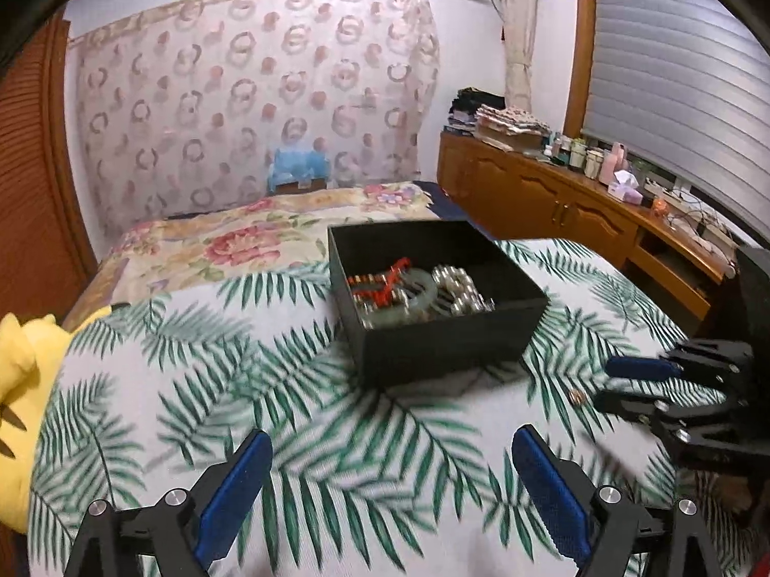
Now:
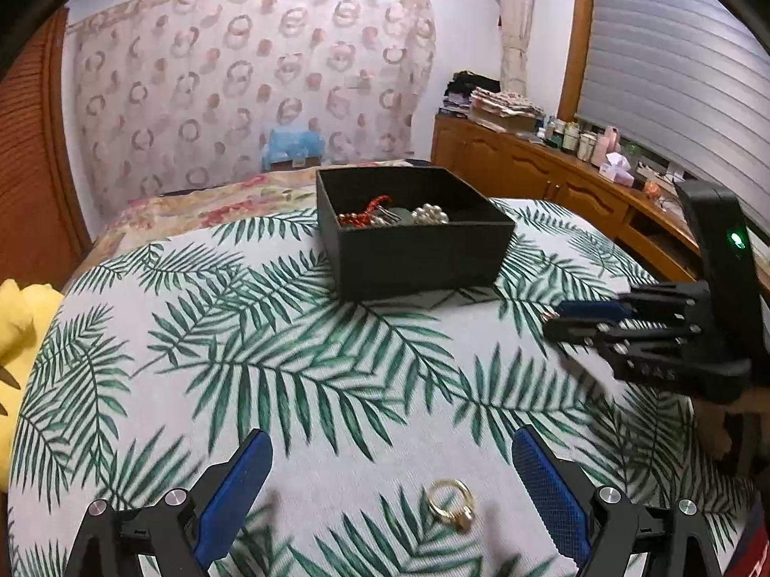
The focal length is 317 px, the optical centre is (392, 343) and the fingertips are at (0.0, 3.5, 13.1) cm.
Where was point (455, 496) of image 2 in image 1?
out of view
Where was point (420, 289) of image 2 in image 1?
[446, 371]
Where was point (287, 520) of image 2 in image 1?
out of view
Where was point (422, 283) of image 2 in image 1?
[448, 365]
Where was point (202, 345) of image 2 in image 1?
[216, 440]
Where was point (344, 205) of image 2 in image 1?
[359, 264]
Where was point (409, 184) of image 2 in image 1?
[429, 240]
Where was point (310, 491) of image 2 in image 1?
out of view
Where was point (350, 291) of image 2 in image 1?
[372, 379]
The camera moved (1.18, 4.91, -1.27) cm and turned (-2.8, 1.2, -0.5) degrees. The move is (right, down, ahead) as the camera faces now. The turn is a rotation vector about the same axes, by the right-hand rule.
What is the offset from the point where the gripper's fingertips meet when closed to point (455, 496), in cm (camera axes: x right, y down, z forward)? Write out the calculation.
Same point in image 1: out of view, so can't triangulate
Depth: about 13.3 cm
Right of the camera: about 2.9 cm
Down from the camera: about 7.1 cm
From the fingertips = (right, down, depth) - fingertips = (2.9, 7.1, 13.3) - (0.0, 3.5, 13.1) = (2.9, 3.6, 0.2) cm
Is that point where the fingertips would close? no
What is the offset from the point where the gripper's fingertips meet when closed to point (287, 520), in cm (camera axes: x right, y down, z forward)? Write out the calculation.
Same point in image 1: out of view, so can't triangulate
Depth: about 11.8 cm
Right of the camera: about -4.6 cm
Down from the camera: about 7.8 cm
From the fingertips = (right, down, depth) - fingertips = (-4.6, 7.8, 11.8) - (0.0, 3.5, 13.1) = (-4.6, 4.3, -1.3) cm
Is that point where the fingertips would close? no
